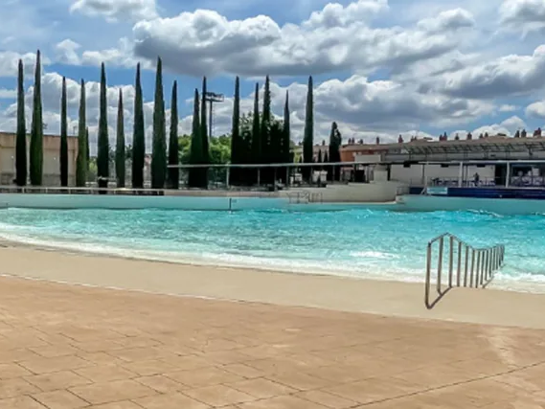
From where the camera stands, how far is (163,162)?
53289mm

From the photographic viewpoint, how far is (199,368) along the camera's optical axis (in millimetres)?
4362

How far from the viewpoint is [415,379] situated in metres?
4.29

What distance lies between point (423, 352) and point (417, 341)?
0.39m

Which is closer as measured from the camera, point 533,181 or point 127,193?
point 127,193

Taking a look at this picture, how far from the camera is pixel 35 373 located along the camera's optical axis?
4075 mm

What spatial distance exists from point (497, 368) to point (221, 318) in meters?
2.58

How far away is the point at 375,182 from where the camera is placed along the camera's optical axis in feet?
185

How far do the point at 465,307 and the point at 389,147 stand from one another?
226ft

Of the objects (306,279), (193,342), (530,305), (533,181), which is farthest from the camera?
(533,181)

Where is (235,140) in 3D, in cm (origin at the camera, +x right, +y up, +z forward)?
(-352, 605, 5905)

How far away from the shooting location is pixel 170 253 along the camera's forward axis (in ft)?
48.6

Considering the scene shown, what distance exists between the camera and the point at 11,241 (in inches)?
574

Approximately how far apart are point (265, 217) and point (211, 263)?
22.0 m

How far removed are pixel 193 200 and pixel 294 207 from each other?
24.2ft

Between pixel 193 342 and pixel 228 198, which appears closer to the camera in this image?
pixel 193 342

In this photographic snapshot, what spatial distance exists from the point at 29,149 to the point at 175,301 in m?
47.2

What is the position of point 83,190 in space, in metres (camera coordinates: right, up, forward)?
(-12.90, 0.98, 42.56)

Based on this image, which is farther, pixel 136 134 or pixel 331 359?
pixel 136 134

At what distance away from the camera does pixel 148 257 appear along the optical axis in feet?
43.2

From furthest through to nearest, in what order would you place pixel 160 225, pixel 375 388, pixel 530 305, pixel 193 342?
1. pixel 160 225
2. pixel 530 305
3. pixel 193 342
4. pixel 375 388

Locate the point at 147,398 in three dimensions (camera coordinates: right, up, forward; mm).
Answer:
(-731, -1142, 3666)

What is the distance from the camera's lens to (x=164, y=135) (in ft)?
177
